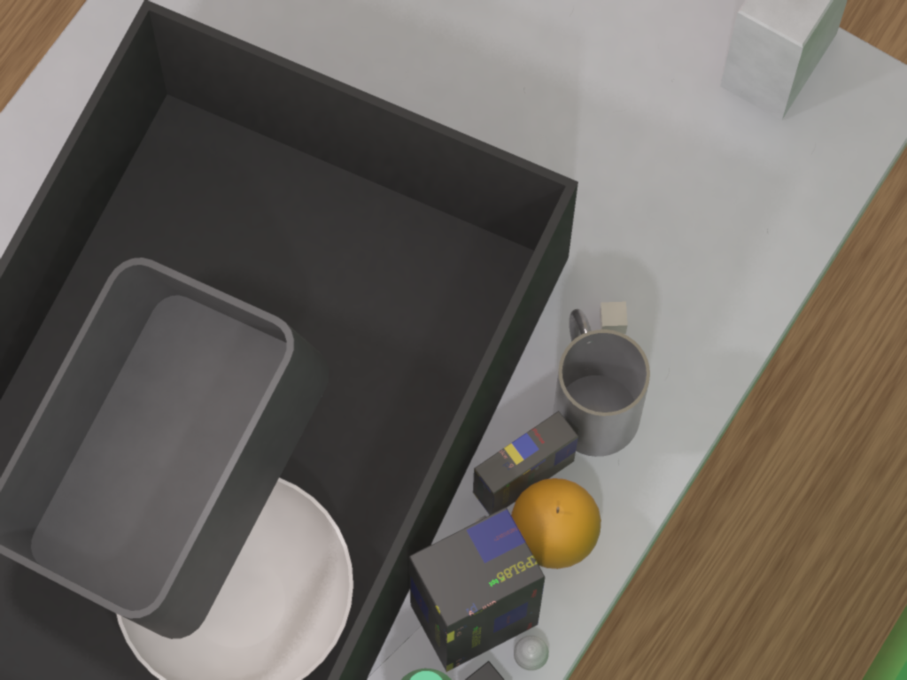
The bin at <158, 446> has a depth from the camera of 2.24 m.
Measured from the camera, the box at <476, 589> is 2.12 m away.
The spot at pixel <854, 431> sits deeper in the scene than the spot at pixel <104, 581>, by 0.87 m.
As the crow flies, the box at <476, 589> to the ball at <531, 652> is 0.14 m.
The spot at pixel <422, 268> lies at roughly 2.38 m from the camera.
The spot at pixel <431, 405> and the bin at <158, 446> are 0.25 m apart.
